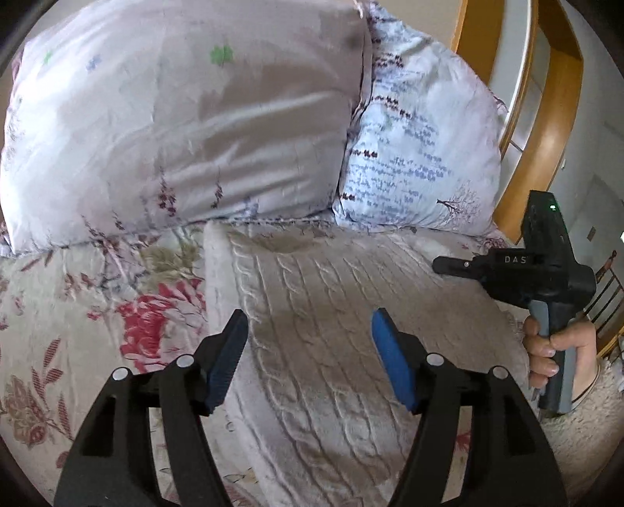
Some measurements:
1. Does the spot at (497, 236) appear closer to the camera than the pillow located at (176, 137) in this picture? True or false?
False.
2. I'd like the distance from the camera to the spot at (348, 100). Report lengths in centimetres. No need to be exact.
That's 27cm.
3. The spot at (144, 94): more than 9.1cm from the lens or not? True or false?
True.
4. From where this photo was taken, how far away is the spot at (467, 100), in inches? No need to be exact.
About 12in from the camera.
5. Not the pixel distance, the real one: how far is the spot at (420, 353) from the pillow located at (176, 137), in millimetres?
Around 239mm.
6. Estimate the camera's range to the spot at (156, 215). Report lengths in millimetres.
I'd estimate 216mm.
